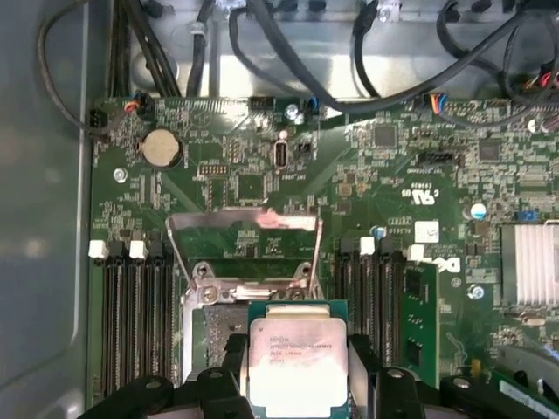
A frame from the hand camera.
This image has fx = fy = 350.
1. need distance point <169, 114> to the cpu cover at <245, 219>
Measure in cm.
7.3 cm
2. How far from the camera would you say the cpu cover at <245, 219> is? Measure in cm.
18.9 cm
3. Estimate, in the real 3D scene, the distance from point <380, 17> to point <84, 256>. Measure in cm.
21.8 cm
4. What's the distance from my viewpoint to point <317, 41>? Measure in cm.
20.8 cm
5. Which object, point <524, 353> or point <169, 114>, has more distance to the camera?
point <169, 114>
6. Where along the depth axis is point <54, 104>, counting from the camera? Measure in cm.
16.2 cm
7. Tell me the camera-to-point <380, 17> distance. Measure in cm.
20.6 cm
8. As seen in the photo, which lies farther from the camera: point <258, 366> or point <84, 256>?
point <84, 256>
